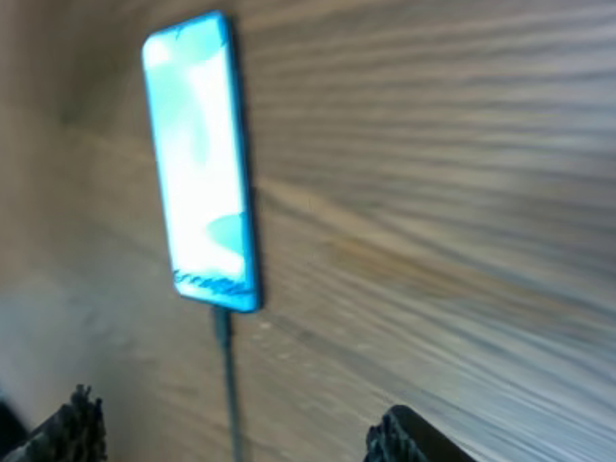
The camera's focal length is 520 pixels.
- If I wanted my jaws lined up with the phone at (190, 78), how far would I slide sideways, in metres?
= 0.034 to the left
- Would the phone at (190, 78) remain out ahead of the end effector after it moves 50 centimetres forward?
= no
